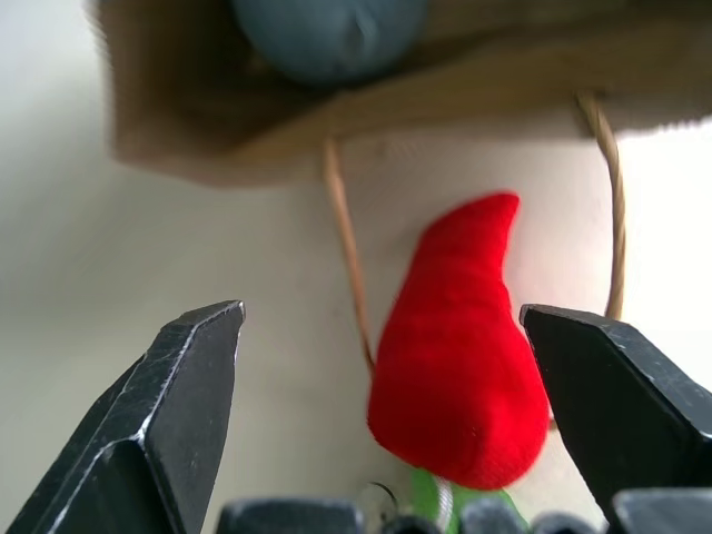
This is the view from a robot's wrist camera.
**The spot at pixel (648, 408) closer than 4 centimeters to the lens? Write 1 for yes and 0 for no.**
0

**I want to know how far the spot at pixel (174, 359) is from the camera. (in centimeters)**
6.8

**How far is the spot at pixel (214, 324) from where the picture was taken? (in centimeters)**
8.3

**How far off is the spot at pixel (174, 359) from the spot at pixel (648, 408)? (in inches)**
2.8

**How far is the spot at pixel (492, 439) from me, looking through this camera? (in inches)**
4.0

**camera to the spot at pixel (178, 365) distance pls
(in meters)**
0.067

